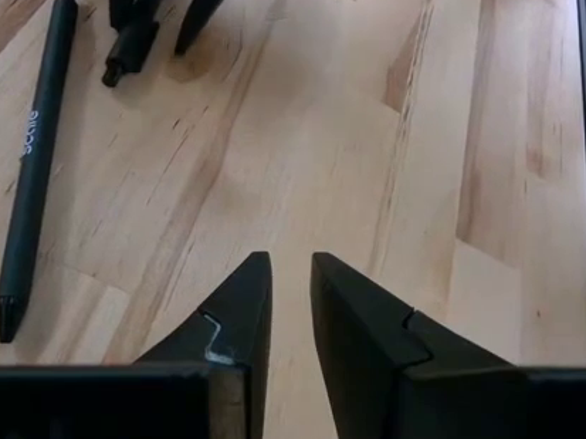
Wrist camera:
Input: Distance from the end of the fingers to the dark pen at 21,243, please.
A. 10 cm
B. 6 cm
C. 3 cm
D. 17 cm
Output: A.
